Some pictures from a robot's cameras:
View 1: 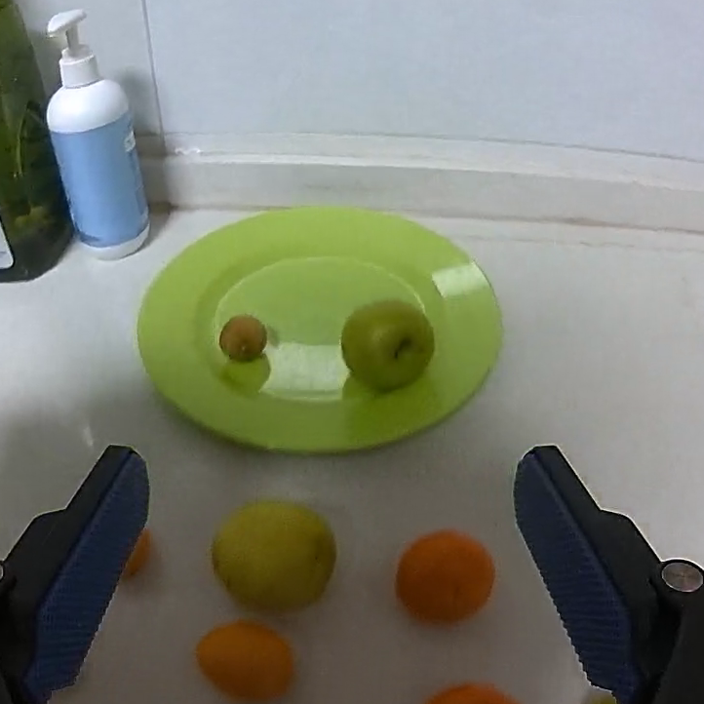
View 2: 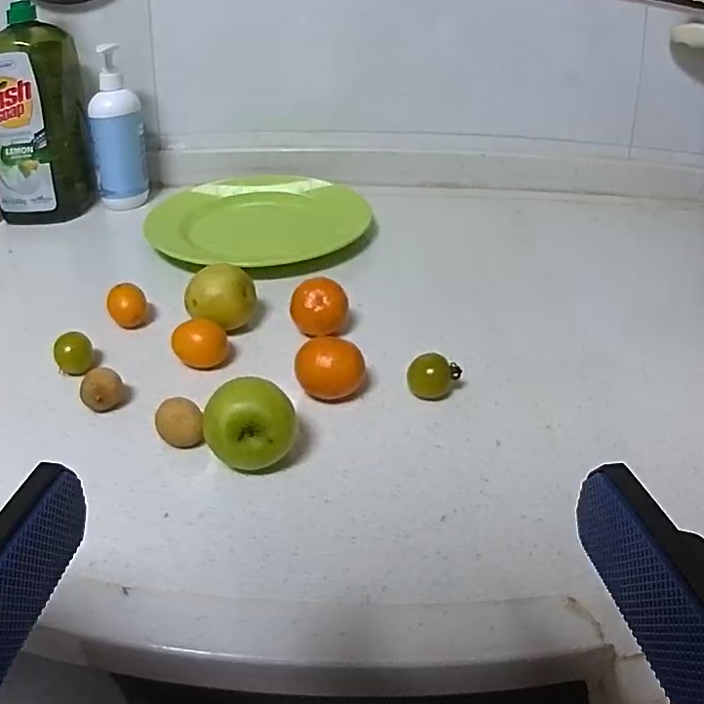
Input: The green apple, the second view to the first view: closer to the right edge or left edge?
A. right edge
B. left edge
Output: A
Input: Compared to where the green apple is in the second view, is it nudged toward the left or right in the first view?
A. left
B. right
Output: B
